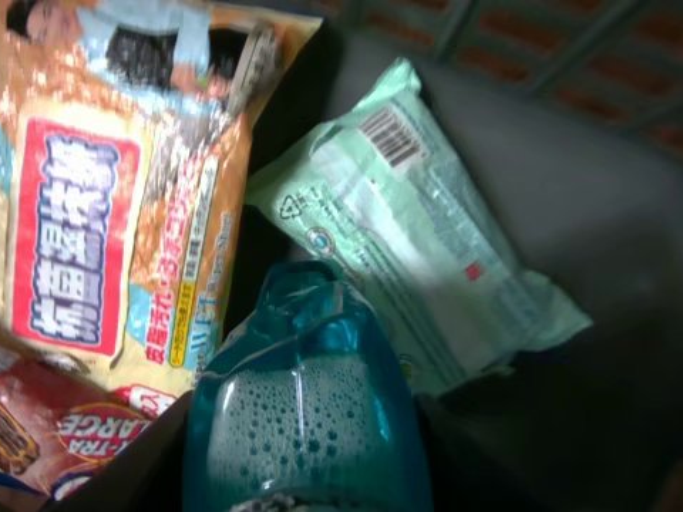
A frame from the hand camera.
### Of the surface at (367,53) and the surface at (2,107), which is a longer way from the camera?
The surface at (367,53)

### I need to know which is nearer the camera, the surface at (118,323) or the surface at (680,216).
The surface at (118,323)

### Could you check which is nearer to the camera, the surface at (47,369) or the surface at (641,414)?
The surface at (47,369)

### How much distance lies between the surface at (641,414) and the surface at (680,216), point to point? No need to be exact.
Approximately 0.08 m

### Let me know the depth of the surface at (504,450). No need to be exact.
Approximately 0.20 m

